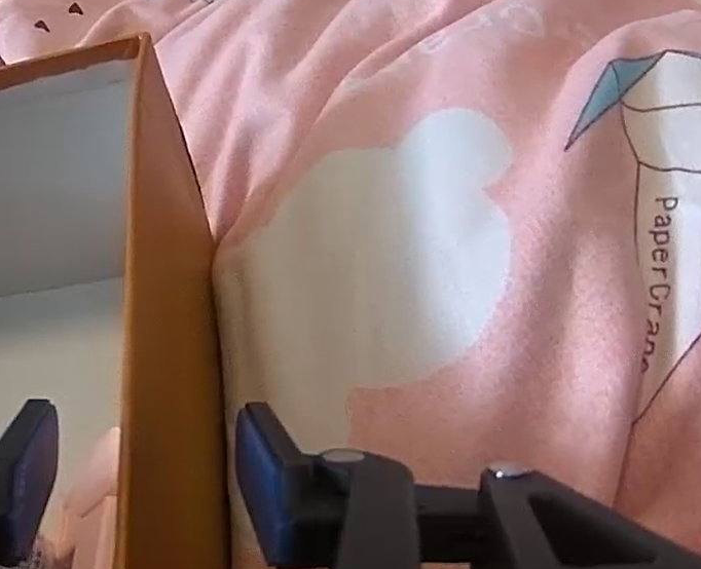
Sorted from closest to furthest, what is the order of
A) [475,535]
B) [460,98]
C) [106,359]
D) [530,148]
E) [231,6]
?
1. [475,535]
2. [530,148]
3. [460,98]
4. [106,359]
5. [231,6]

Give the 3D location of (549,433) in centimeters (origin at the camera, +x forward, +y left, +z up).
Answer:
(16.9, -4.6, -3.3)

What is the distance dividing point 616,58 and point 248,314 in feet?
0.456

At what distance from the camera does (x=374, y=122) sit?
250 mm

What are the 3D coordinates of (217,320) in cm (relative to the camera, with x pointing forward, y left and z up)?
(24.8, 4.3, -1.2)

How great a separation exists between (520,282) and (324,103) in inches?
5.95

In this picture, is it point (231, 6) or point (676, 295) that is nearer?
point (676, 295)

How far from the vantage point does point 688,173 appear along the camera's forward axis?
194 millimetres

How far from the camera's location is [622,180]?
0.193m

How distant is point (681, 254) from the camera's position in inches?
7.23

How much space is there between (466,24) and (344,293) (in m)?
0.122

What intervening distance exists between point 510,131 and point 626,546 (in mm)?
152

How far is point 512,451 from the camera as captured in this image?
0.559 feet

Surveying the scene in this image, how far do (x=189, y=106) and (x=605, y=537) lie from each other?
29.0 cm

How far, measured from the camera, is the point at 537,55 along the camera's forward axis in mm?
247

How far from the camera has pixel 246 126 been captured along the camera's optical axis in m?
0.311

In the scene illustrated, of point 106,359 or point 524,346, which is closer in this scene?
point 524,346

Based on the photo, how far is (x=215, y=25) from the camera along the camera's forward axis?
1.173ft

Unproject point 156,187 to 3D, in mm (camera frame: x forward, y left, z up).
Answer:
(213, 55, 28)

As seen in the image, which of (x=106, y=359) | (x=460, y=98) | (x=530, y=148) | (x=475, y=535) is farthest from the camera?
(x=106, y=359)

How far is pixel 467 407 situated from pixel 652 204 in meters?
0.072

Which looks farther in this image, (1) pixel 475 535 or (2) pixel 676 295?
(2) pixel 676 295

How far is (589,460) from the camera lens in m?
0.163
